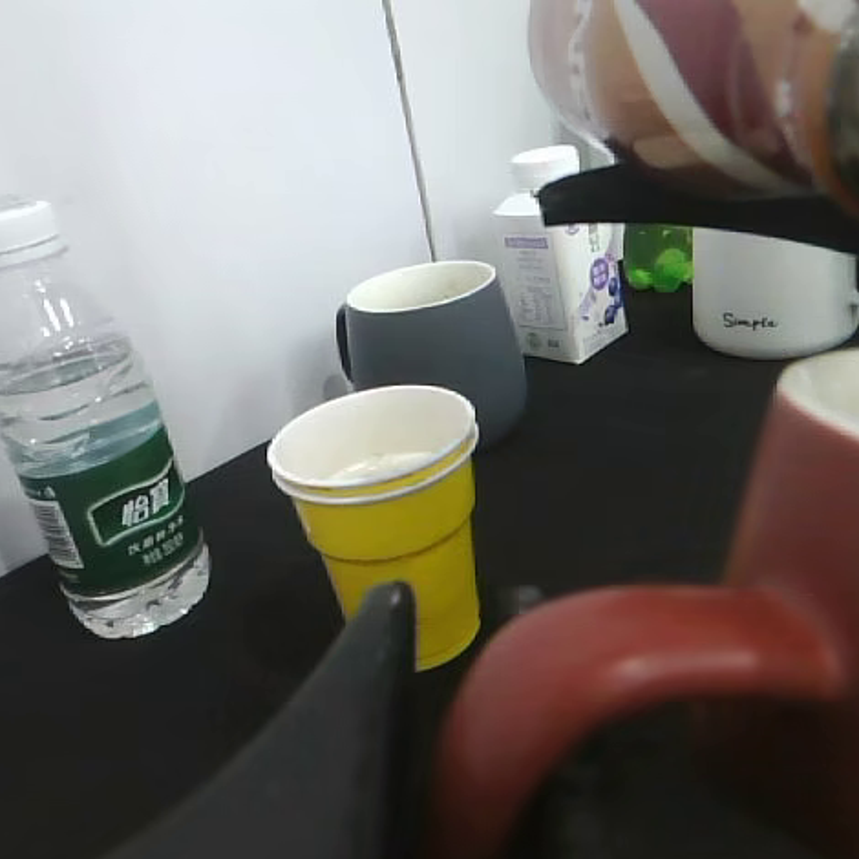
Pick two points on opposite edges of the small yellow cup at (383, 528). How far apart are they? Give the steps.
Actual span ≈ 5.8 cm
Edge pixels: (302, 528), (472, 528)
Span in the image = 472 − 302 = 170 px
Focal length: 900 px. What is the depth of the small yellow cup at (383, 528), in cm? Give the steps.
Depth = focal length × actual span ÷ span in the image = 900 × 5.8 ÷ 170 = 30.7 cm
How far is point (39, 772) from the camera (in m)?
0.306
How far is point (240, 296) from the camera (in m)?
0.500
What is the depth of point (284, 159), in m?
0.507
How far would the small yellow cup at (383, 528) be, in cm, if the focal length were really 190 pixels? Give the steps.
Depth = focal length × actual span ÷ span in the image = 190 × 5.8 ÷ 170 = 6.5 cm
